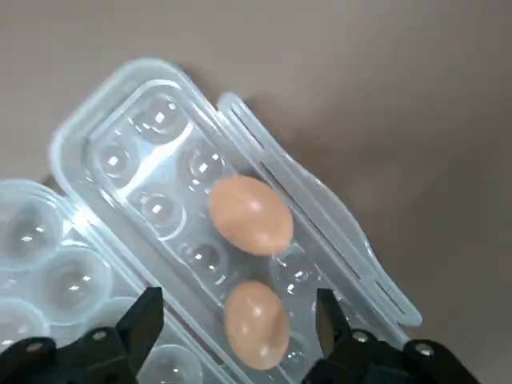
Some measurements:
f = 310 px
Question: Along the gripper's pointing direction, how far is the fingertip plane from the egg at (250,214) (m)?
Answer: 0.032 m.

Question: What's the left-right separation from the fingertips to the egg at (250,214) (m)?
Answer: 0.003 m right.

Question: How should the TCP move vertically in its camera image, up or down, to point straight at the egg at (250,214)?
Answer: Up.

